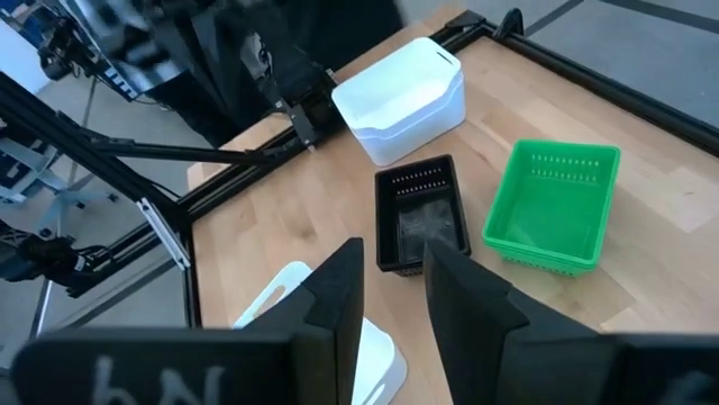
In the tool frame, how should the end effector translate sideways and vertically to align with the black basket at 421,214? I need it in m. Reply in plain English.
The sideways and vertical offset from the gripper's axis to the black basket at 421,214 is 0.083 metres to the right and 0.151 metres down.
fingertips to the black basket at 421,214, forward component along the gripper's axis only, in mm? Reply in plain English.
The approach depth from the fingertips to the black basket at 421,214 is about 396 millimetres.
